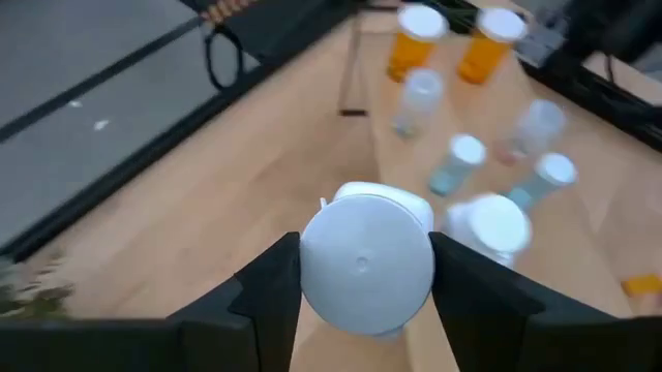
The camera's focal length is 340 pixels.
distant one of the point at (513,24), the point at (133,264): The point at (133,264)
the point at (349,154) depth value: 49.4 cm
depth to the point at (22,296): 36.2 cm
d(the point at (513,24), the point at (22,296)): 59.0 cm
direct distance the point at (133,264)–the point at (455,319): 41.6 cm
estimated depth of the point at (219,112): 49.9 cm
lens-to-point at (455,319) distance: 8.4 cm
